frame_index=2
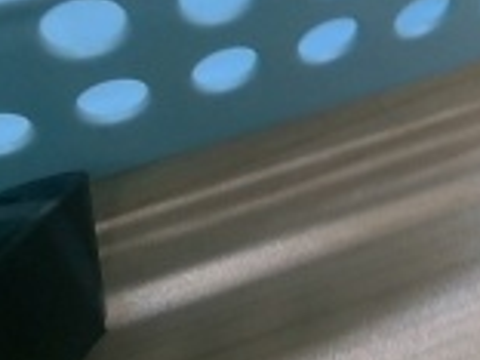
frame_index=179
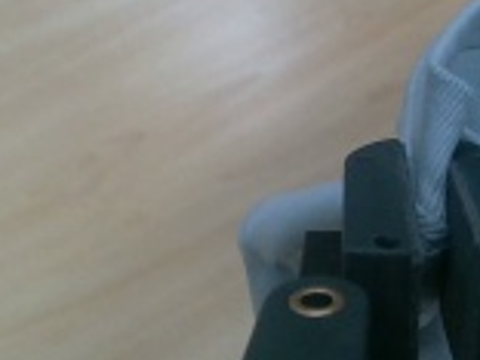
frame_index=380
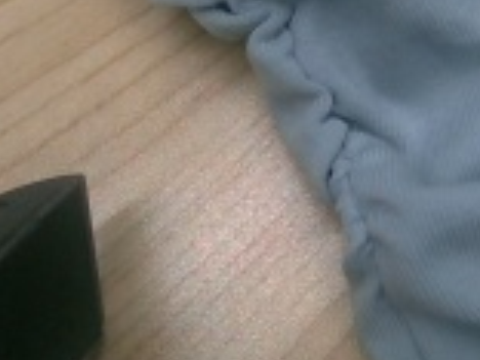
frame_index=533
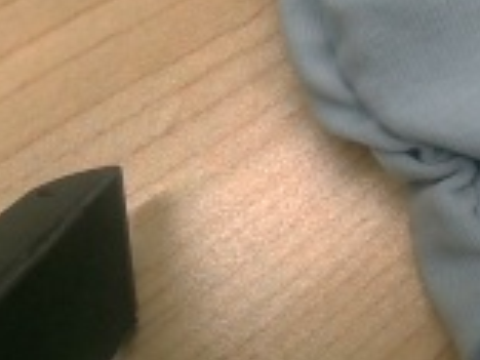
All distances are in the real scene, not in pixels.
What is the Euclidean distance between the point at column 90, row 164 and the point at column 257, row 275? 1.3 inches
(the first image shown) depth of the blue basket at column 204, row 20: 3.3 inches
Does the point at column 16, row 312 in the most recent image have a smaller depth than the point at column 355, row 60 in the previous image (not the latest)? yes
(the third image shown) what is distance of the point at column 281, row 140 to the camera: 4.2 inches
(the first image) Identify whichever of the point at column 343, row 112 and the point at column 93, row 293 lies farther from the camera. the point at column 343, row 112
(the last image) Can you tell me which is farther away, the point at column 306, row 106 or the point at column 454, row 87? the point at column 306, row 106
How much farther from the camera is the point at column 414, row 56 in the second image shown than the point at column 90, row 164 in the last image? 10.2 inches
